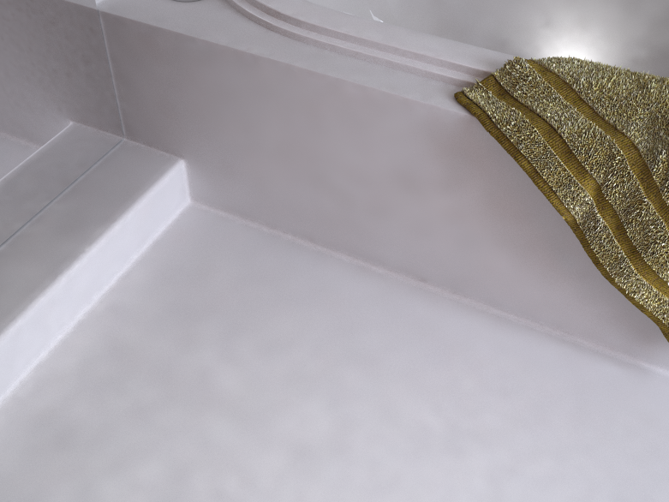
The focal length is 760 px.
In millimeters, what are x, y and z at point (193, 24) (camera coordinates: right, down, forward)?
(-283, -453, 1520)

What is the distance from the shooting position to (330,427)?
4.56 ft

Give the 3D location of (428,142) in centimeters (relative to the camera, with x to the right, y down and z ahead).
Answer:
(17, -20, 140)

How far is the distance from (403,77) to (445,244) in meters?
0.35

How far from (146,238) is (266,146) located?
354 mm

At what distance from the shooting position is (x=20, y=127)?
1.45m

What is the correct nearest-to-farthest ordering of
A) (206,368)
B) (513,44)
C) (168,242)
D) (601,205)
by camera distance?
1. (601,205)
2. (206,368)
3. (168,242)
4. (513,44)

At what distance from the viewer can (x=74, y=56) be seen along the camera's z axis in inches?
60.1

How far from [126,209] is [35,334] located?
323mm

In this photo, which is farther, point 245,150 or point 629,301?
point 245,150

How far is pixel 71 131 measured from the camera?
1595 millimetres

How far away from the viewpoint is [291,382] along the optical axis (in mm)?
1459

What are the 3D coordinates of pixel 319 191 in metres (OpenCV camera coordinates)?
(-0.03, -0.13, 1.61)

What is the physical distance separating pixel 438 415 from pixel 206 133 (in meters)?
0.77

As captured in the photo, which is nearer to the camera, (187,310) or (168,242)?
(187,310)

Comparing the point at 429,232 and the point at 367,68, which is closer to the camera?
the point at 367,68

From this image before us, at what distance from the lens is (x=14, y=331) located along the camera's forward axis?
139 cm

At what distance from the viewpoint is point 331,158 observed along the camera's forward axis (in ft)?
5.03

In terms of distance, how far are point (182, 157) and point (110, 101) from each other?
20 centimetres

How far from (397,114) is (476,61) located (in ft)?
0.57

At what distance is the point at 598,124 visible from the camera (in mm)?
1268

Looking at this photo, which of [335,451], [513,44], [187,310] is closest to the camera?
[335,451]

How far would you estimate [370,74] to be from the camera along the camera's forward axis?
141 cm
